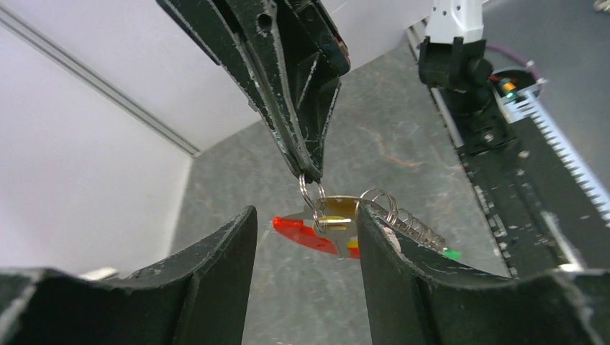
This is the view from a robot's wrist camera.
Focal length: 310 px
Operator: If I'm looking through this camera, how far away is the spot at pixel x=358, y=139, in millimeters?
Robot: 636
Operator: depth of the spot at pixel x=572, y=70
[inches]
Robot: 18.4
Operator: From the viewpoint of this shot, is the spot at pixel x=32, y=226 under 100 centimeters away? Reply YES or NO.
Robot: YES
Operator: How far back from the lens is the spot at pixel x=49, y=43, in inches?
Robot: 28.4
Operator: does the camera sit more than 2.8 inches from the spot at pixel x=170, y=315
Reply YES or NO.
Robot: NO
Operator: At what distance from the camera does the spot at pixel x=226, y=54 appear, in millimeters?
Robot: 163
